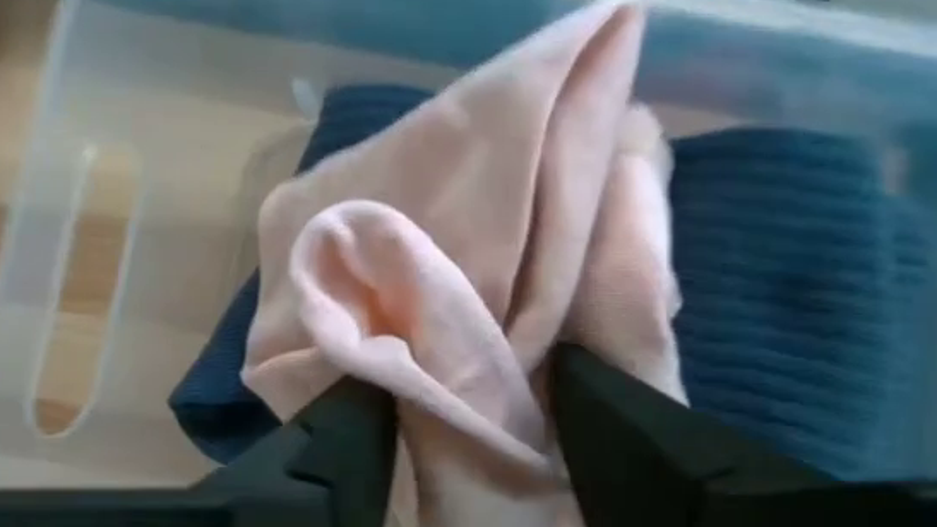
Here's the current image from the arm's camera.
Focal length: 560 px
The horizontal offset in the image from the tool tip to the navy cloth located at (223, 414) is 0.060 meters to the left.
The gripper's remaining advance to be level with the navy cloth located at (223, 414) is 0.018 meters.
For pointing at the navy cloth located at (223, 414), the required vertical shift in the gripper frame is down.
